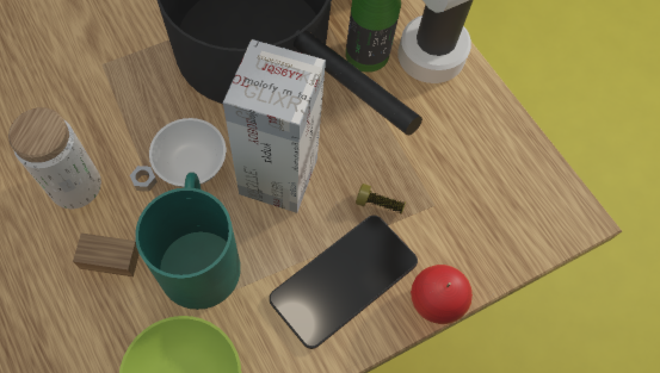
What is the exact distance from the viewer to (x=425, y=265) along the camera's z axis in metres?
0.71

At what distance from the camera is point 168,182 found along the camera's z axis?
27.69 inches

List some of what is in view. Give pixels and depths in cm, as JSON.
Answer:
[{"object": "bottle", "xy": [372, 20], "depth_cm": 73.1}, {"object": "block", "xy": [106, 254], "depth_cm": 66.8}, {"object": "bowl", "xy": [187, 151], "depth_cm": 75.0}, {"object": "mug", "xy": [190, 246], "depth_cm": 70.0}]

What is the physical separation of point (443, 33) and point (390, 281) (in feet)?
0.94

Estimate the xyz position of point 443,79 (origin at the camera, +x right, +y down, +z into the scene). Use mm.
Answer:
(136, -129, 804)

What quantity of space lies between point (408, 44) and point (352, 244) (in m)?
0.26

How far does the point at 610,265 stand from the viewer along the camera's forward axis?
60.73 inches

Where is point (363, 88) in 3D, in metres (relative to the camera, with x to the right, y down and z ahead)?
(0.032, -0.096, 0.647)

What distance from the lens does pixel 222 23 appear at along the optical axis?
0.83 m

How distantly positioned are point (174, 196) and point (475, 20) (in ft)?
4.61

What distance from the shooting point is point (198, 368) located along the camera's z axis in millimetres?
644

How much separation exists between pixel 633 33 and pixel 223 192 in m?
1.49

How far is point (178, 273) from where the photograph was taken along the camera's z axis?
2.251ft

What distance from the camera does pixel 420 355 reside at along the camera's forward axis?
142.4 cm

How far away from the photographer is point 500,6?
6.074 ft
